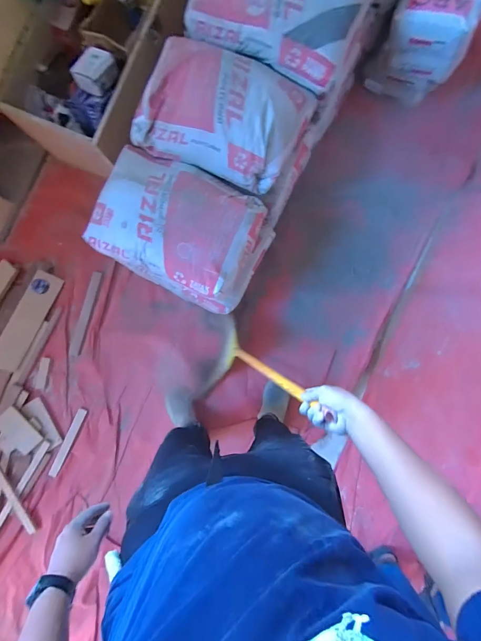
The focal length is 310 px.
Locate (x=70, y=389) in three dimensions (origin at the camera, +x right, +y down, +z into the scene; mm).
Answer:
(-794, 320, 1448)

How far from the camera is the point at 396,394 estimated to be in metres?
1.347

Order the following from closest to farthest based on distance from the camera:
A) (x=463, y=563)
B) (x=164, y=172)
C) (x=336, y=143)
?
(x=463, y=563)
(x=164, y=172)
(x=336, y=143)

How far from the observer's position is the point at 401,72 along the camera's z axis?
3.963 ft

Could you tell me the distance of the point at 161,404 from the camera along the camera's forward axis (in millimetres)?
1411

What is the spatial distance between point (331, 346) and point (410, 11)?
1.199 metres

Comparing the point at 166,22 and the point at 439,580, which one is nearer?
the point at 439,580

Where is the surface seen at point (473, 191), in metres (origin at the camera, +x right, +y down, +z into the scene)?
(1.022, -0.563, 1.359)

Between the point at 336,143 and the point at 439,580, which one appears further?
the point at 336,143

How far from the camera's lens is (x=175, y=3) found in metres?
1.104

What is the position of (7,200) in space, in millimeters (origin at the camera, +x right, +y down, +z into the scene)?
(-1069, -551, 1422)

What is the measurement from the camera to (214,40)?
1015 millimetres

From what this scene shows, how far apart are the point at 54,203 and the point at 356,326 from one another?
148.4 centimetres

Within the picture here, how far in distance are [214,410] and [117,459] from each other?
1.692 feet

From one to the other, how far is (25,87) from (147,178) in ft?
2.235

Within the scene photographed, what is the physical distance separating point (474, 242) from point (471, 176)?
30.7 cm

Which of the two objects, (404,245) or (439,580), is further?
(404,245)

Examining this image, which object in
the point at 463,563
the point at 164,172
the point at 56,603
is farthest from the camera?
the point at 164,172

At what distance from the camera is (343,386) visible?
131.9 centimetres

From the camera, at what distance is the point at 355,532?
1309mm

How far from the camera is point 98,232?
1052mm

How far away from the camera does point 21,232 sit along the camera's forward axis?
1.451 meters

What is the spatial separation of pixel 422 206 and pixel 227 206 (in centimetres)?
91.2
